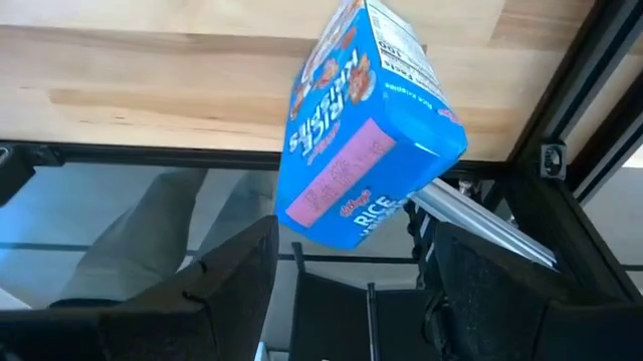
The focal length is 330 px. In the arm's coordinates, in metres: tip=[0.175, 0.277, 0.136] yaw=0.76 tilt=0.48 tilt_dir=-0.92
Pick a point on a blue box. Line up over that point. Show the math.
Blue box: at (367, 125)
Going straight down, the gripper lands at: (359, 193)
Offset right in the image ≈ 0.001 m
Offset up in the image ≈ 0.027 m
Image right, in the arm's axes = (cos(yaw), sin(yaw)) = (cos(0.76), sin(0.76)) = (0.725, 0.689)
Image up, in the arm's axes = (-sin(yaw), cos(yaw)) = (-0.689, 0.725)
Move = offset right * image right + offset up * image up = 0.001 * (0.725, 0.689) + 0.027 * (-0.689, 0.725) = (-0.018, 0.020) m
Goal = tip + move = (0.175, 0.277) + (-0.018, 0.020) = (0.157, 0.297) m
Length of the move = sqrt((-0.018)^2 + 0.020^2) = 0.027 m
Lined up before the move (within 0.02 m)? 0.027 >= 0.02, so no
